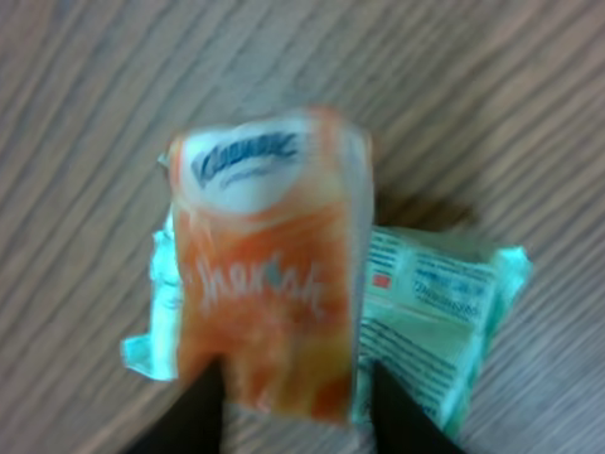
Is the orange Kleenex tissue pack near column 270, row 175 less than 8 centimetres from the gripper's fingertips?
Yep.

